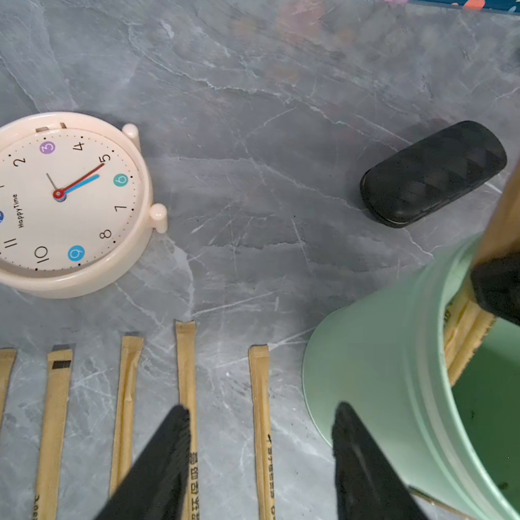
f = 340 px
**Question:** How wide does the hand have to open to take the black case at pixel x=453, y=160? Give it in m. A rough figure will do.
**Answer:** 0.06 m

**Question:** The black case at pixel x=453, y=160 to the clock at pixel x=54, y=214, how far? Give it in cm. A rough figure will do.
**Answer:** 33 cm

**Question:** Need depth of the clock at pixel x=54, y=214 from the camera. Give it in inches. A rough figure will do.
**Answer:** 9 in

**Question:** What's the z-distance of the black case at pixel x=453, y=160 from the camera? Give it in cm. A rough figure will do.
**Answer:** 31 cm

